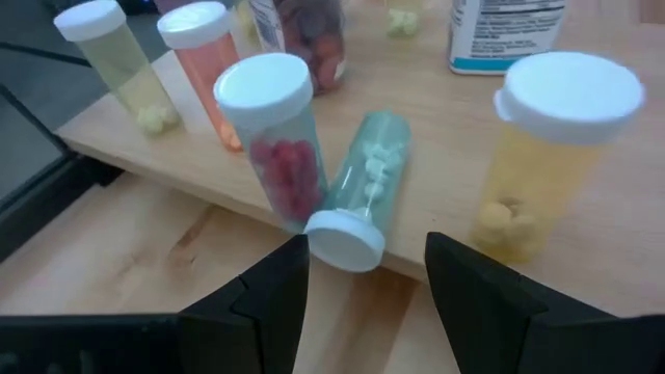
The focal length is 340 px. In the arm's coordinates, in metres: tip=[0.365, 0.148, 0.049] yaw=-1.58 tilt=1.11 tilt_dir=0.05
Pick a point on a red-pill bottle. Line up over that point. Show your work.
Red-pill bottle: pixel (277, 131)
Where the gripper would land: (366, 248)
Offset right in the image ~ -0.021 m
Offset up in the image ~ 0.013 m
Image right, in the arm's axes = (cos(yaw), sin(yaw)) = (cos(-1.58), sin(-1.58)) = (-0.009, -1.000)
Image up, in the arm's axes = (-sin(yaw), cos(yaw)) = (1.000, -0.009)
Move = offset right * image right + offset up * image up = -0.021 * (-0.009, -1.000) + 0.013 * (1.000, -0.009) = (0.013, 0.021) m
New position = tip + move = (0.365, 0.148) + (0.013, 0.021) = (0.378, 0.169) m
Length of the move = sqrt(0.013**2 + 0.021**2) = 0.025 m
Lined up already (within 0.02 m)? 0.025 >= 0.02, so no
